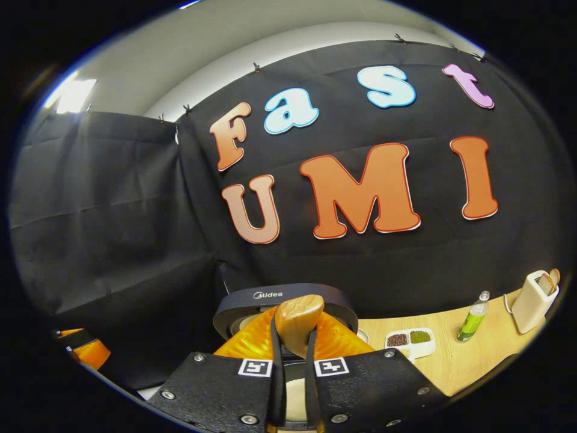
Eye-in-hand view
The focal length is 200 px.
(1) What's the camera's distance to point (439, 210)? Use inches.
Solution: 19.2 inches.
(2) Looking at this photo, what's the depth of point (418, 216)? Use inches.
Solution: 20.6 inches.
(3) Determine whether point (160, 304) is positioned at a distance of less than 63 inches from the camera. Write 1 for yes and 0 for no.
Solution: 1
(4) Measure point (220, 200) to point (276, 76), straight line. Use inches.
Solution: 30.6 inches.
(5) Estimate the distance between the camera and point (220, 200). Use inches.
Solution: 37.9 inches.
